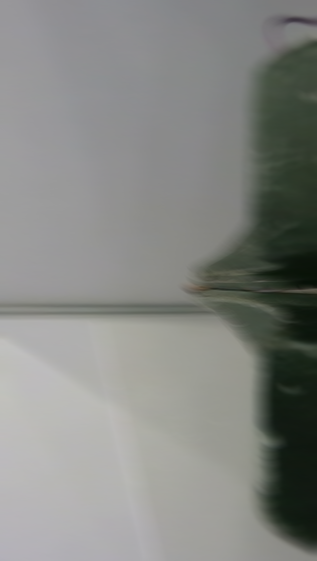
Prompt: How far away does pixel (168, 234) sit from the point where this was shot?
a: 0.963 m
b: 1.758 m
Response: a

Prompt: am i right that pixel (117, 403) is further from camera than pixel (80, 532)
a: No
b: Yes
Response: b

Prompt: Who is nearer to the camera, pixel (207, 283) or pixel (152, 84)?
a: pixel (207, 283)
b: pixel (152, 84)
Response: a

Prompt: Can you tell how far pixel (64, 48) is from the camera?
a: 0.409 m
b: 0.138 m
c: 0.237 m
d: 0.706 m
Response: d

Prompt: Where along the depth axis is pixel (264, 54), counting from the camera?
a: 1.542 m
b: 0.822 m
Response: b

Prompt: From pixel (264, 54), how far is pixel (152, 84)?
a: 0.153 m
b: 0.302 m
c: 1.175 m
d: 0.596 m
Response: b

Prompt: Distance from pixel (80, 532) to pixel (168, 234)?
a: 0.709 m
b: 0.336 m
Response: a

